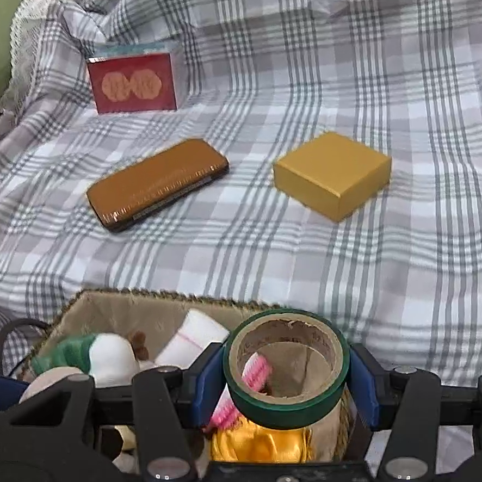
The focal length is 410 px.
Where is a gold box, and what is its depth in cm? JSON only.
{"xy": [332, 173], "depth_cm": 37.3}
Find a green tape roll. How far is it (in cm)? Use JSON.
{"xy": [275, 325], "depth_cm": 14.9}
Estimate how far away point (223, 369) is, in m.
0.130
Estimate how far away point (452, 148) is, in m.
0.452
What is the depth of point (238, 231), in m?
0.364
